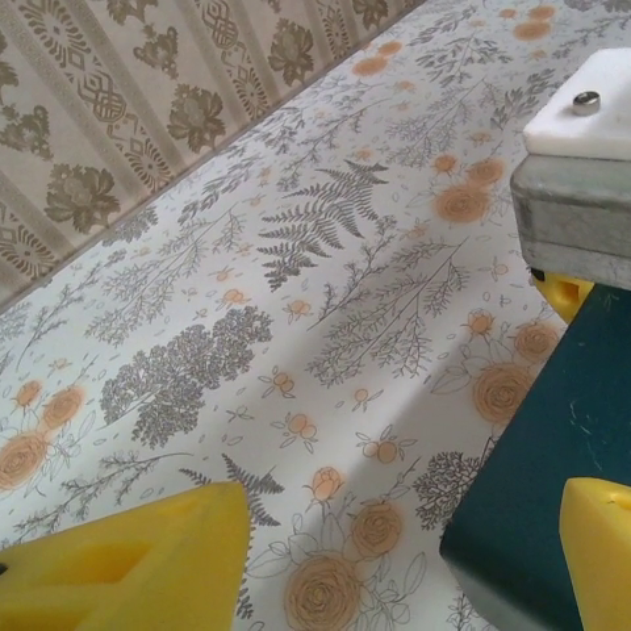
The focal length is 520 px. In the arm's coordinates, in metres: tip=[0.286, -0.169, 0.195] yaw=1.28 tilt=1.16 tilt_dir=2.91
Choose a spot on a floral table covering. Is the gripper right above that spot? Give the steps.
Floral table covering: pixel (317, 327)
Where the gripper would land: below the image
Offset right in the image ≈ -0.082 m
Offset up in the image ≈ 0.196 m
Image right, in the arm's axes = (cos(yaw), sin(yaw)) = (cos(1.28), sin(1.28)) = (0.287, 0.958)
Image up, in the arm's axes = (-sin(yaw), cos(yaw)) = (-0.958, 0.287)
Move = offset right · image right + offset up · image up = -0.082 · (0.287, 0.958) + 0.196 · (-0.958, 0.287) = (-0.211, -0.022) m
New position = tip + move = (0.286, -0.169) + (-0.211, -0.022) = (0.075, -0.191) m
Length of the move = √((-0.211)² + (-0.022)²) = 0.212 m
Lined up (within 0.02 m)? 0.212 ≥ 0.02, so no
